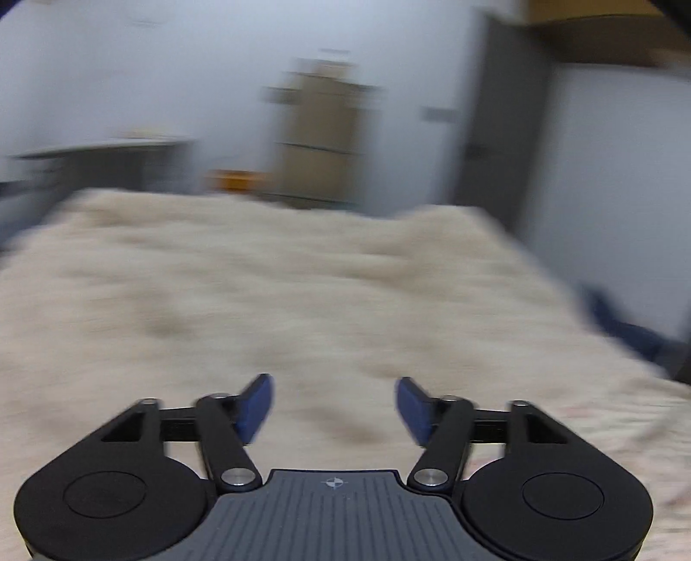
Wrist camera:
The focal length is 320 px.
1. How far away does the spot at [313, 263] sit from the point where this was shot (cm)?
I'd estimate 56.8 centimetres.
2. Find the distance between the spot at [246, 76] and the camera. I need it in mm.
Roughly 1383 millimetres.
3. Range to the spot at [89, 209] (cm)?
Its depth is about 66.2 centimetres.
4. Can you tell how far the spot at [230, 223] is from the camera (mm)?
Maybe 694 millimetres.
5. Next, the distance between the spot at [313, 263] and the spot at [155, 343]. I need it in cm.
31.4 centimetres
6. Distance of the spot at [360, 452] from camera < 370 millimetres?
Yes.
